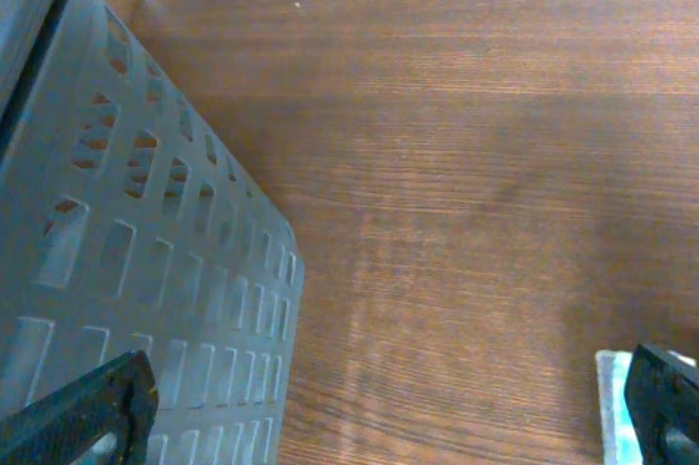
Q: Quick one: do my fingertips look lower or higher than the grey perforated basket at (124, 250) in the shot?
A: lower
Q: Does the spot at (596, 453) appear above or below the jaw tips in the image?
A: below
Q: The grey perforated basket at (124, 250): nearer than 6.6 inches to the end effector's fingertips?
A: yes
